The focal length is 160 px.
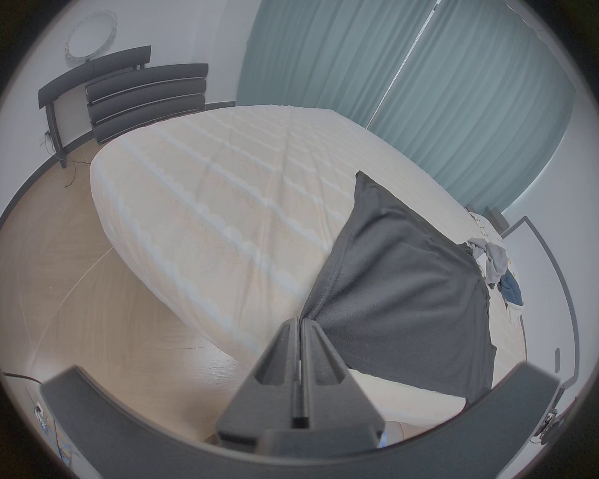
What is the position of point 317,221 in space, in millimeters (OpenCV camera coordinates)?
(29, -27, 242)

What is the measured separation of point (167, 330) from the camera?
378mm

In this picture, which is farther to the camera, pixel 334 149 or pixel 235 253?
pixel 334 149

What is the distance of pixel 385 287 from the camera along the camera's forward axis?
0.198 meters

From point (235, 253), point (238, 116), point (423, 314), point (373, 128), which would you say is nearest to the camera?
point (235, 253)

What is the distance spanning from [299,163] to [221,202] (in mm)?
197

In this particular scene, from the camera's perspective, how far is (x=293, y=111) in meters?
0.624

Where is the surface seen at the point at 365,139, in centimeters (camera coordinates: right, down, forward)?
(36.5, -54.4, 75.5)

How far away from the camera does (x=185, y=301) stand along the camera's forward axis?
141 mm

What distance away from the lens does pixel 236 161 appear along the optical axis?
0.261m

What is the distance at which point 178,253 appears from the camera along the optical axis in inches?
5.87

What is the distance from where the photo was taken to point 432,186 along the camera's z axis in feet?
2.539

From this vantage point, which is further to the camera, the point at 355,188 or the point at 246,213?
the point at 355,188

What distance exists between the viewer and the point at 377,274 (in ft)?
0.685

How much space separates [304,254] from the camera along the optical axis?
0.200 meters

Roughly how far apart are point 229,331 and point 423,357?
0.246 meters

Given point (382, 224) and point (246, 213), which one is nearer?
point (246, 213)

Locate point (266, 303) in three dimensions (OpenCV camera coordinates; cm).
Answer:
(-3.2, 6.4, 15.3)

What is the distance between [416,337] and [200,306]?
26.6 cm

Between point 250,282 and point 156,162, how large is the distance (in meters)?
0.256

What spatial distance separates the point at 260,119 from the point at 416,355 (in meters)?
0.651

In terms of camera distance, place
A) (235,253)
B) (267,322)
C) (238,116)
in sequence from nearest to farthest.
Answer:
1. (267,322)
2. (235,253)
3. (238,116)

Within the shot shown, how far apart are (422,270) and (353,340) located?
0.203 meters
